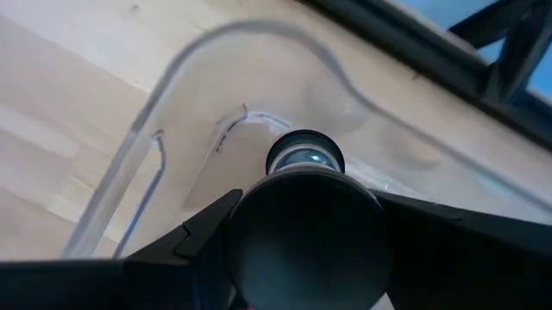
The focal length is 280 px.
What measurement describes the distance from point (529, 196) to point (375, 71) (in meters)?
0.152

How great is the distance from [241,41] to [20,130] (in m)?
0.145

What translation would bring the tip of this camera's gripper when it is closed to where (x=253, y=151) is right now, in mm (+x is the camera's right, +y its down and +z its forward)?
(-25, -21, 74)

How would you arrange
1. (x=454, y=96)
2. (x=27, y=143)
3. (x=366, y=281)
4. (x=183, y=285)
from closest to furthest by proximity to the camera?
(x=183, y=285)
(x=366, y=281)
(x=27, y=143)
(x=454, y=96)

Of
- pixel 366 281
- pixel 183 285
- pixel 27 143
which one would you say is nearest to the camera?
pixel 183 285

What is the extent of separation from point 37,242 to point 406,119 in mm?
253

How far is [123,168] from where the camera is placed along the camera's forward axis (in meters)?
0.175

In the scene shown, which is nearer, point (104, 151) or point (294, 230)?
point (294, 230)

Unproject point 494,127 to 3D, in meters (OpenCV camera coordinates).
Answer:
(0.160, -0.020, 0.201)

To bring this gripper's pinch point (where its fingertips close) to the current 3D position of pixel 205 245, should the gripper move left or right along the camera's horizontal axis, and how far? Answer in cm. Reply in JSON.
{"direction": "left", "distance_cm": 2.6}

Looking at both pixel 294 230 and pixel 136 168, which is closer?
pixel 294 230

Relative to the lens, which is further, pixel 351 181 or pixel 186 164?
pixel 186 164

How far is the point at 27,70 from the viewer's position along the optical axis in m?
0.167

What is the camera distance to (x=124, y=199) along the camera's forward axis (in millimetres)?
176

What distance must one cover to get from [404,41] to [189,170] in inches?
6.24

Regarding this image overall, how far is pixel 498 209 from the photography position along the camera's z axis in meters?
0.205

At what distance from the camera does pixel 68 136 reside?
171 mm

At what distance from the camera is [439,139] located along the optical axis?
0.198 m

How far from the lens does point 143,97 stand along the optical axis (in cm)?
17.5

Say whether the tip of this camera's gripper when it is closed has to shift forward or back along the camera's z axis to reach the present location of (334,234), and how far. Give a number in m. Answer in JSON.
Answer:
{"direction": "back", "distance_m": 0.038}

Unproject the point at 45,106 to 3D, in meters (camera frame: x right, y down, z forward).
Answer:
(-0.140, -0.029, 0.169)

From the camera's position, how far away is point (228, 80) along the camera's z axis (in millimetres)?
180

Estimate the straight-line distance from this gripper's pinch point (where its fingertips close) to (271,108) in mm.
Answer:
90

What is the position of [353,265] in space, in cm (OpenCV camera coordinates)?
(2.0, 2.9, 7.2)

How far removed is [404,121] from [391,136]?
14 mm

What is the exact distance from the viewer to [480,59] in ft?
0.580

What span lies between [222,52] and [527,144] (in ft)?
0.751
